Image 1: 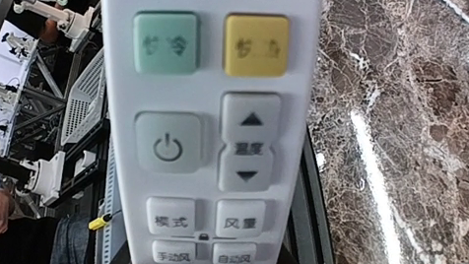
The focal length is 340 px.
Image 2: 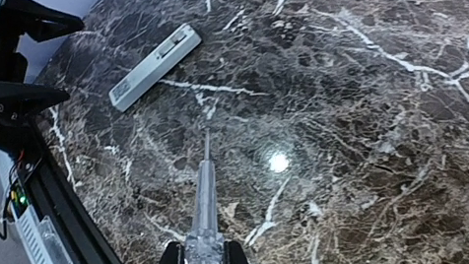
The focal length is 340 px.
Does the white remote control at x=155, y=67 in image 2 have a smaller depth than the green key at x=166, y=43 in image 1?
No
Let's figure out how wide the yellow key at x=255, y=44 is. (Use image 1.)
Approx. 10 mm
